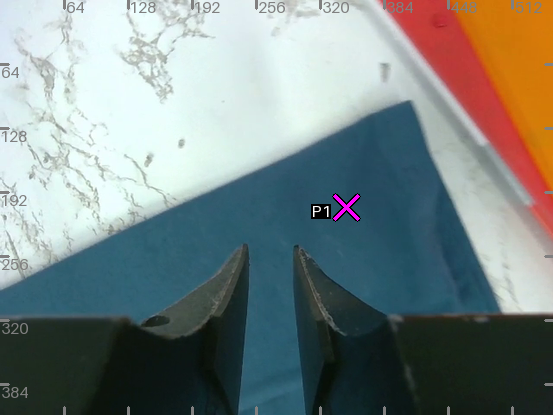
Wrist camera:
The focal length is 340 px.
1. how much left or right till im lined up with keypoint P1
47 mm to the right
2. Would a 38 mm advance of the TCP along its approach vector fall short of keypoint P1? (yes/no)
yes
